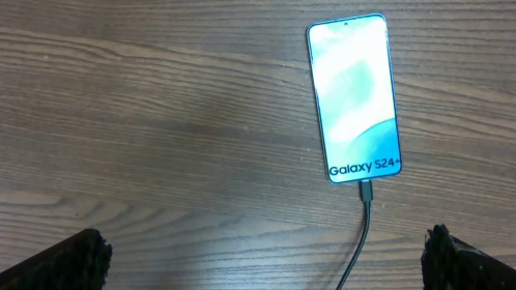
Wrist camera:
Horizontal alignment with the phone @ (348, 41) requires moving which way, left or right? Right
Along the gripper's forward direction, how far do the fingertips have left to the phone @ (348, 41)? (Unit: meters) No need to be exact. 0.25 m
